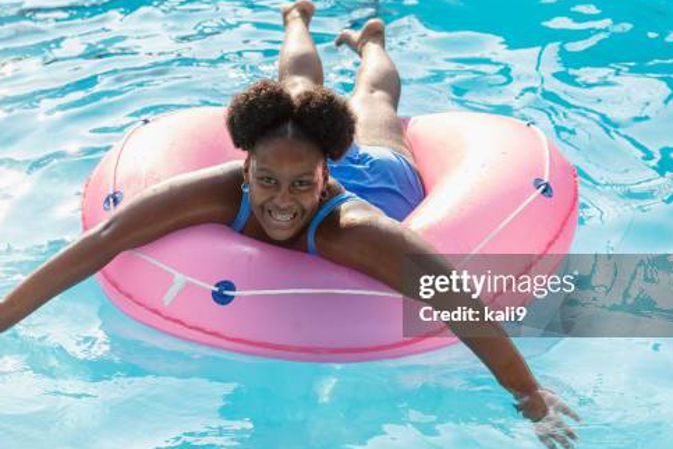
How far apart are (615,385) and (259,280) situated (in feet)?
3.66

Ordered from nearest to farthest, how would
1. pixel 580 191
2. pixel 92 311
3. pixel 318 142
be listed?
1. pixel 318 142
2. pixel 92 311
3. pixel 580 191

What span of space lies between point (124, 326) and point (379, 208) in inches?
36.1

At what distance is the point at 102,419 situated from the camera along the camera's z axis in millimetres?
3173

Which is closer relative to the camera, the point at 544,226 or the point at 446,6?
the point at 544,226

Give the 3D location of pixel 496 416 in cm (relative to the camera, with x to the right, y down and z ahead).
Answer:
(46, 55, 315)

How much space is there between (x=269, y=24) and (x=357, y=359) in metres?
3.19

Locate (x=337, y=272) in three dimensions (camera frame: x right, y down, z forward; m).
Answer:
(0.00, 0.14, 3.18)

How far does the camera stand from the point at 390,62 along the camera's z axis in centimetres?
470

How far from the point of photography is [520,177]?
3.62m

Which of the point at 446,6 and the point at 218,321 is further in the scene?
the point at 446,6

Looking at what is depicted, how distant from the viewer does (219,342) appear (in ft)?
10.6

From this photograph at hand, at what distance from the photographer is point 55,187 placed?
4.46m

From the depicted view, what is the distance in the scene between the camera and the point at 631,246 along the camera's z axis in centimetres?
402

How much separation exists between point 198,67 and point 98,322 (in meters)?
2.22

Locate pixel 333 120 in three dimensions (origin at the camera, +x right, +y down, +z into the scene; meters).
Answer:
(-0.01, -0.29, 3.01)

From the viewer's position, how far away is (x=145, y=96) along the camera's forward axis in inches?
205

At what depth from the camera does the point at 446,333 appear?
3245mm

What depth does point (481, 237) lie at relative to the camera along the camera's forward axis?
3.35 metres

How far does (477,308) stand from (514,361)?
18 centimetres

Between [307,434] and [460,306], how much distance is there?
1.86ft

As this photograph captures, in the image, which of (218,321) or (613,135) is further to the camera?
(613,135)

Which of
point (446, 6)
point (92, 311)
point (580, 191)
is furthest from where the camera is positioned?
point (446, 6)
